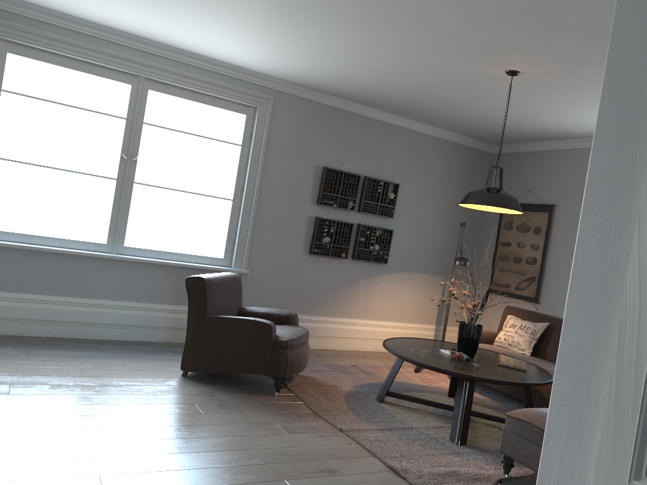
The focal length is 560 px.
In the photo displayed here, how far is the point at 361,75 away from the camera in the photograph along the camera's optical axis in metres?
5.07

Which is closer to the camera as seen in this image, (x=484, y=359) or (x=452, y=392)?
(x=484, y=359)

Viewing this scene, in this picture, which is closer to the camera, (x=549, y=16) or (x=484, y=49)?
(x=549, y=16)

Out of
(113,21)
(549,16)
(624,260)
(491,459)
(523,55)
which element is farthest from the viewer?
(113,21)

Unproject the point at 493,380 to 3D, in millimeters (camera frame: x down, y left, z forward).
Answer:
(942, -1132, 3724)

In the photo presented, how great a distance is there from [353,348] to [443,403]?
2.11 metres

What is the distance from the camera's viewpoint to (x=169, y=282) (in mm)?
5381

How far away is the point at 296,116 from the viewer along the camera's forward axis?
588 centimetres

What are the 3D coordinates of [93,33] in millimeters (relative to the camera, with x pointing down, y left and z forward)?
(-1784, 1997, 4858)

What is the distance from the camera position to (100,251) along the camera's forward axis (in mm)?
5091

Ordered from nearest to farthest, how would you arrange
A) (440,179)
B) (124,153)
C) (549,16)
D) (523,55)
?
(549,16), (523,55), (124,153), (440,179)

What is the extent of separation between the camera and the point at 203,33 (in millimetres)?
4601

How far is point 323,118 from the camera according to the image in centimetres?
603

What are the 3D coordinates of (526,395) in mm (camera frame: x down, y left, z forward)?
(1208, -1560, 4316)

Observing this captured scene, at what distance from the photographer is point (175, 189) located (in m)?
5.37

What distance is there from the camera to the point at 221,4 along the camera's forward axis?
12.8ft

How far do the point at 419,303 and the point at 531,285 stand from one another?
4.29ft

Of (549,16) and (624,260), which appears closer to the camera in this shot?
(624,260)

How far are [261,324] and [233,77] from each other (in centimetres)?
263

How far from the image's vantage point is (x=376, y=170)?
6.42m

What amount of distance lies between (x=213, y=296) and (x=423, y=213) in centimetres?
329

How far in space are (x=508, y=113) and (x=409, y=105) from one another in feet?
3.25

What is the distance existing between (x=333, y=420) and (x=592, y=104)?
11.3 feet
